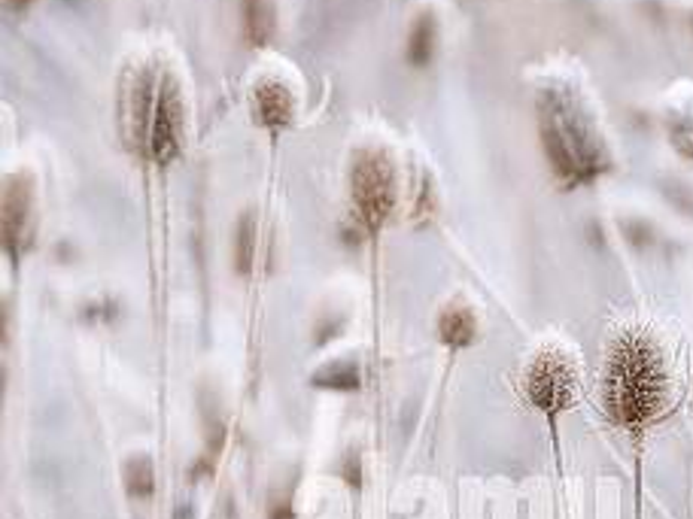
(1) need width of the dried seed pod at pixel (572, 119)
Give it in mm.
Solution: Roughly 35 millimeters.
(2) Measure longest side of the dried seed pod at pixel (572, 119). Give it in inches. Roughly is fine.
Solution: Roughly 3 inches.
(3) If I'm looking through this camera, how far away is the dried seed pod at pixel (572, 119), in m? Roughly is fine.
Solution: Roughly 1.33 meters.
